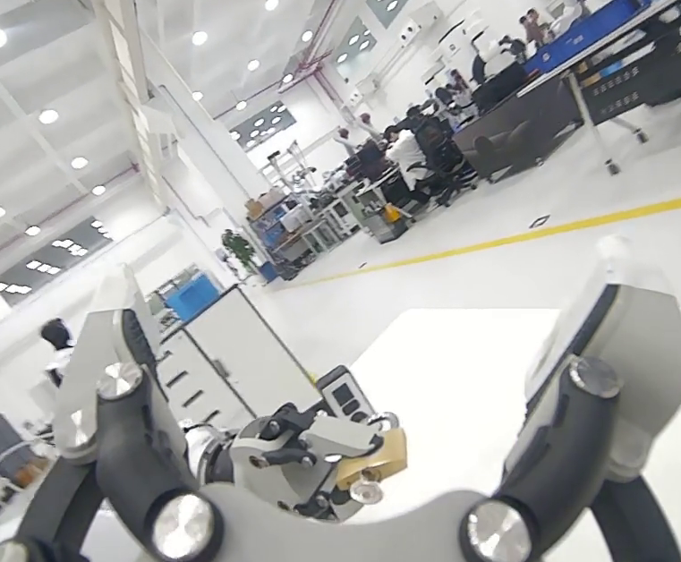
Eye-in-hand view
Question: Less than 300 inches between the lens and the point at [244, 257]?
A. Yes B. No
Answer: A

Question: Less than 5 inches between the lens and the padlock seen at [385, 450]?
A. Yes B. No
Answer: B

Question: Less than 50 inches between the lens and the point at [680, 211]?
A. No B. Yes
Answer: A

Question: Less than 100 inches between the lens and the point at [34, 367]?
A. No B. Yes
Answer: A

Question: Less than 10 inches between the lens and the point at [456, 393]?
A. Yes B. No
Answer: B

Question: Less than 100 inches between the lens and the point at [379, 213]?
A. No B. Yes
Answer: A

